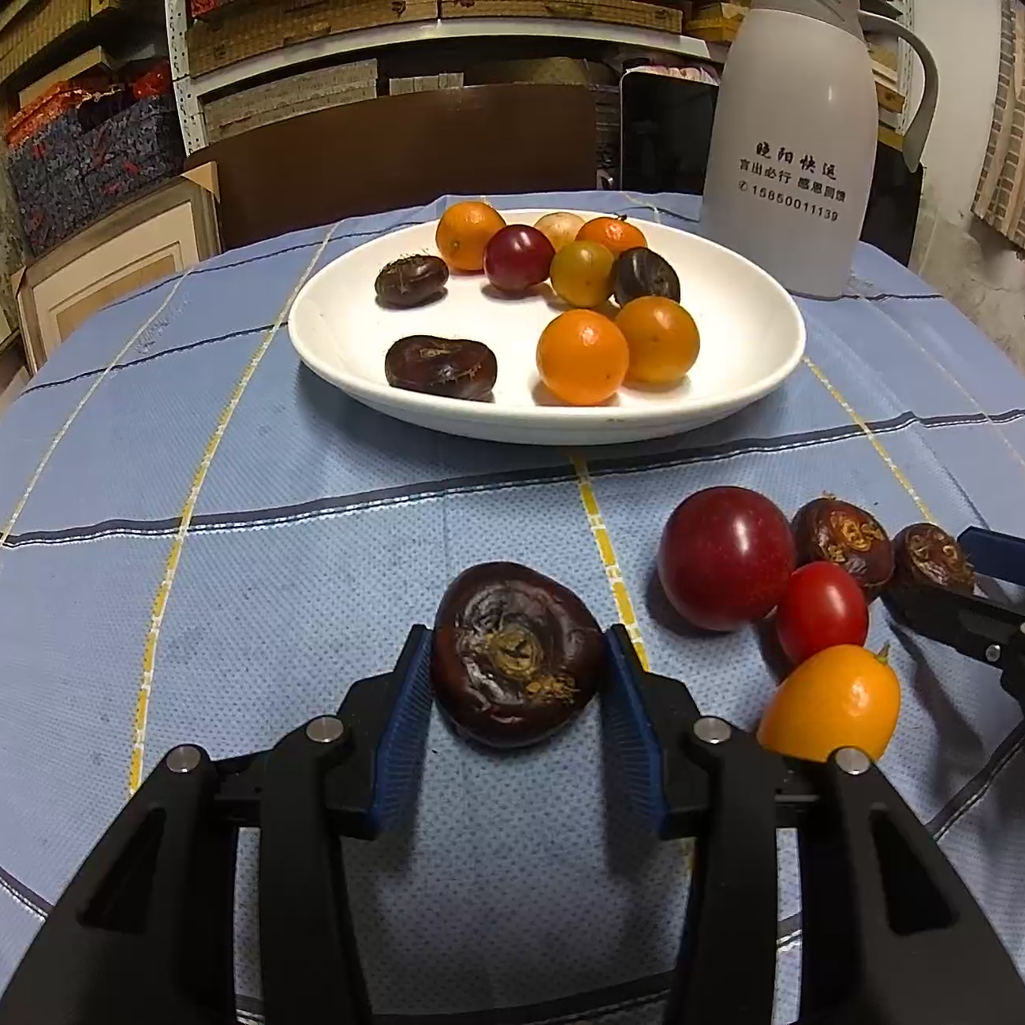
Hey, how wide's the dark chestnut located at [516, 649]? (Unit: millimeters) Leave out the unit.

40

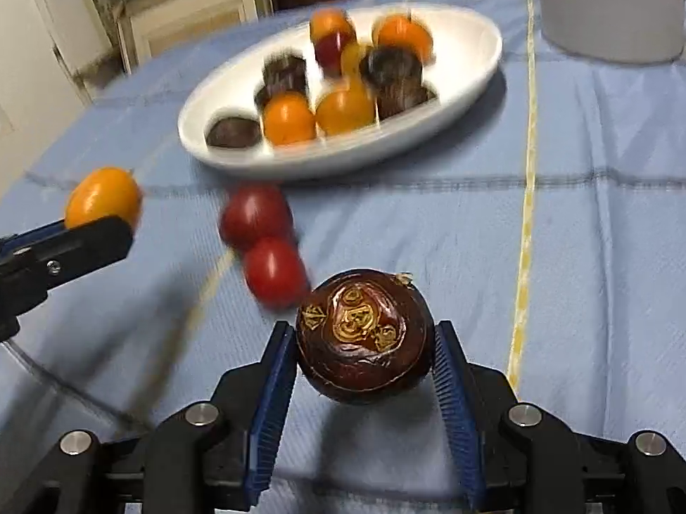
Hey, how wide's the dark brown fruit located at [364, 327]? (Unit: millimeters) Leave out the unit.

38

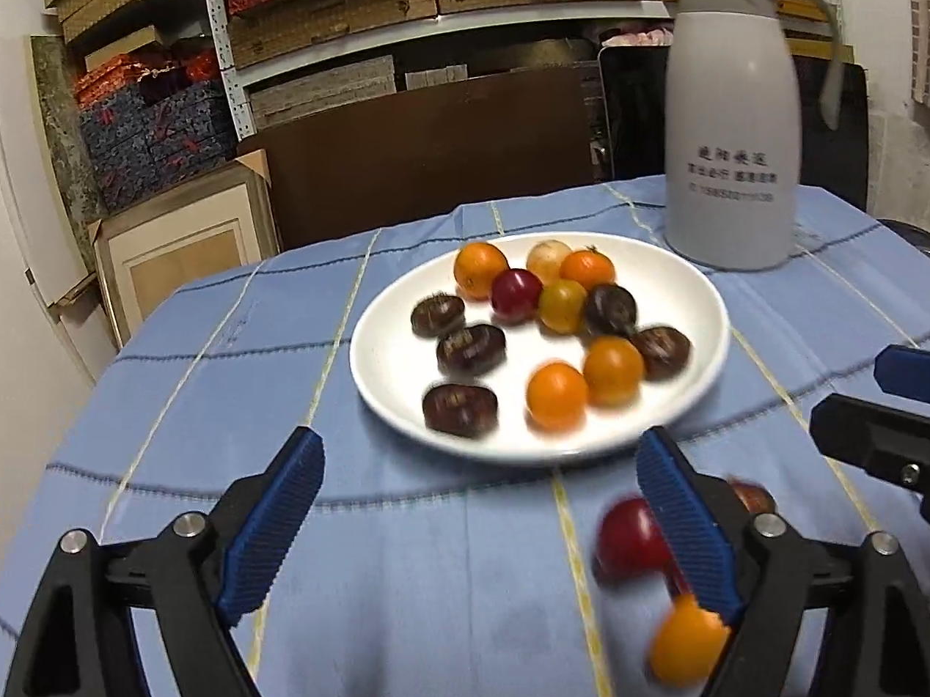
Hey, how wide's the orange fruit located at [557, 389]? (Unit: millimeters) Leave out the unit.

33

